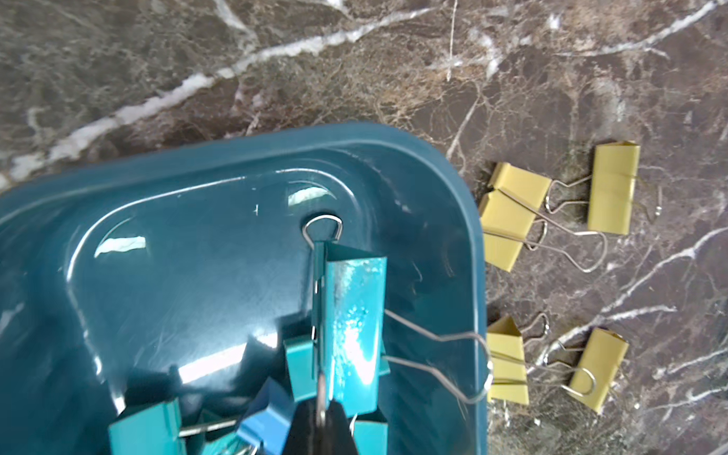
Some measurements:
Of the two, the storage box at (181, 286) and the single teal clip at (351, 325), the farther is the storage box.
The storage box at (181, 286) lies at a distance from the single teal clip at (351, 325) of about 8.5 cm.
Looking at the spot at (446, 431) and the spot at (467, 287), what sits nearer the lens is the spot at (467, 287).
Of the spot at (654, 322) and the spot at (697, 450), the camera is closer to the spot at (654, 322).
